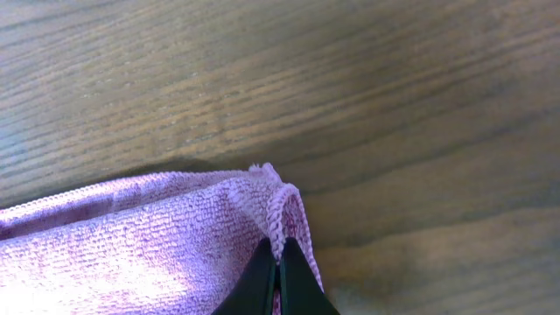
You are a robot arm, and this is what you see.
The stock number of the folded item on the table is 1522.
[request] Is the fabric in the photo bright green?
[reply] No, the fabric is a pale purple-pink.
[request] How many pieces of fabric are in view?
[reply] There is one piece of fabric in view.
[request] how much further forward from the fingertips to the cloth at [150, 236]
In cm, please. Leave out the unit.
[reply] 2.5
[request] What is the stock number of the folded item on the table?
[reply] The stock number of the folded item is 1522.
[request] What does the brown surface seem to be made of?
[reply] Wood or a wood-look material
